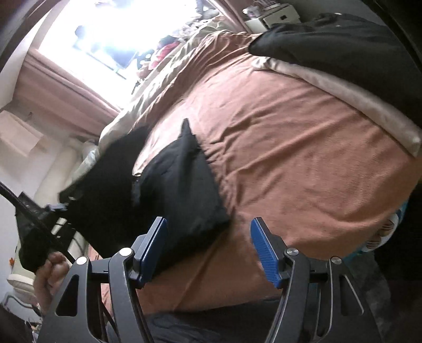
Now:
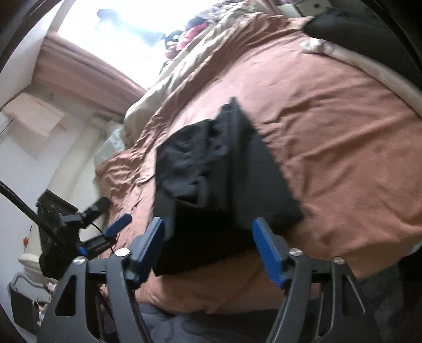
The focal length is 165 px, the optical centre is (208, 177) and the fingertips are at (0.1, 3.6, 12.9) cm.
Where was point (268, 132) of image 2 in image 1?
[213, 151]
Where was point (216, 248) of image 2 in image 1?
[173, 251]
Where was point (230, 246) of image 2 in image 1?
[184, 249]
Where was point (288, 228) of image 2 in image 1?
[218, 233]
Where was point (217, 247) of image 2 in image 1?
[174, 251]
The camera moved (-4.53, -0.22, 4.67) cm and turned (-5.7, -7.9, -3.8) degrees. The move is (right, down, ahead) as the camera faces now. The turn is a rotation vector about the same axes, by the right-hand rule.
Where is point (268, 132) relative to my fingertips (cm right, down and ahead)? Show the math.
In image 1: (213, 151)
Lens distortion: too large to triangulate
Depth by eye ≈ 26.7 cm
Right of the camera ≈ 10.5 cm
Down from the camera ≈ -7.8 cm
Offset = (right, down, depth) - fingertips = (10.5, -7.8, 26.7) - (0.1, 3.6, 12.9) = (10.4, -11.4, 13.8) cm
Between the fingers? no
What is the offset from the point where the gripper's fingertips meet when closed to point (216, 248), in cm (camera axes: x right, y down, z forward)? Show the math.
In image 1: (173, 251)
Lens distortion: too large to triangulate
Depth by eye ≈ 23.5 cm
Right of the camera ≈ 1.2 cm
Down from the camera ≈ 10.9 cm
Offset = (right, down, depth) - fingertips = (1.2, 10.9, 23.5) - (0.1, 3.6, 12.9) = (1.1, 7.3, 10.6) cm
Between the fingers? no
